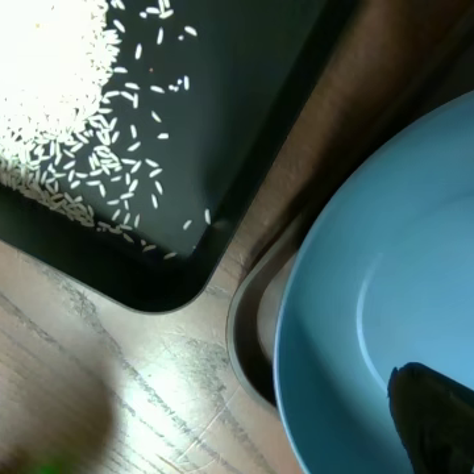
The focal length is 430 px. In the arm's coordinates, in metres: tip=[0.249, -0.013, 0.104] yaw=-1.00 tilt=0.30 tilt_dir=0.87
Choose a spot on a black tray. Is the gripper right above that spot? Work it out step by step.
Black tray: at (254, 58)
Where the gripper would land: (204, 287)
Error right in the image ≈ 0.019 m
Error up in the image ≈ 0.094 m
Image right, in the arm's axes = (cos(yaw), sin(yaw)) = (cos(-1.00), sin(-1.00)) = (0.540, -0.841)
Image up, in the arm's axes = (-sin(yaw), cos(yaw)) = (0.841, 0.540)
Move = error right * image right + error up * image up = 0.019 * (0.540, -0.841) + 0.094 * (0.841, 0.540) = (0.089, 0.035) m
New position = tip + move = (0.249, -0.013) + (0.089, 0.035) = (0.338, 0.022) m
Length of the move = sqrt(0.089^2 + 0.035^2) = 0.096 m
Lined up (within 0.02 m)? 0.096 >= 0.02, so no
